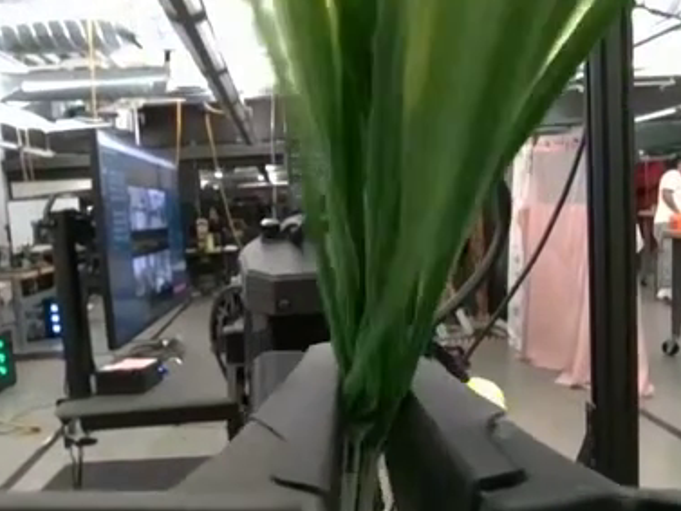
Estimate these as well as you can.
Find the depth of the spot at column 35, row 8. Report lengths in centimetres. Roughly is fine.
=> It's about 410 centimetres away.
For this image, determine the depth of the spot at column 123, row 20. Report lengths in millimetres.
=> About 4218 millimetres from the camera.
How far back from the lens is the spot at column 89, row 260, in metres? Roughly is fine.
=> Depth: 1.21 metres.
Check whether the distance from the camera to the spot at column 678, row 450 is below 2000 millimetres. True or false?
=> False
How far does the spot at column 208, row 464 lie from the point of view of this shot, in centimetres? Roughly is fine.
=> Roughly 6 centimetres.
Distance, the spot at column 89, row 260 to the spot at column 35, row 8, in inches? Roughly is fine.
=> 149 inches or so.
